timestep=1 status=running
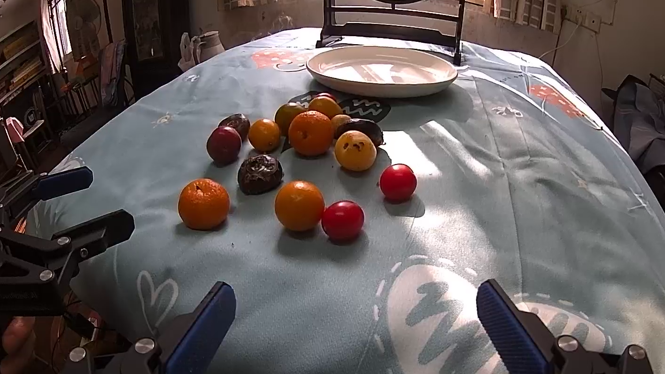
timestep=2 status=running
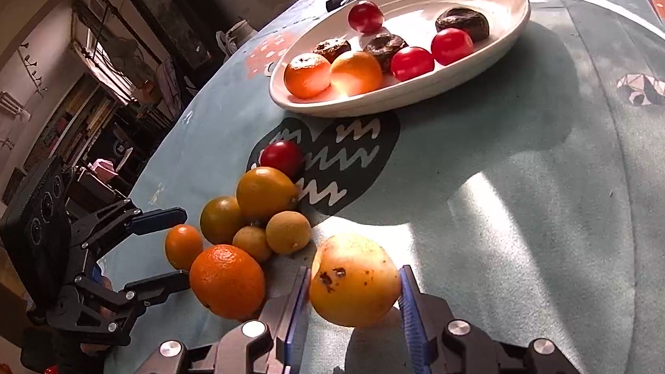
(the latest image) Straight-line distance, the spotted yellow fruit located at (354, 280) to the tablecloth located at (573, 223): 98 millimeters.
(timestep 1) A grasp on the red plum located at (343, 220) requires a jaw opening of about 31 millimeters.
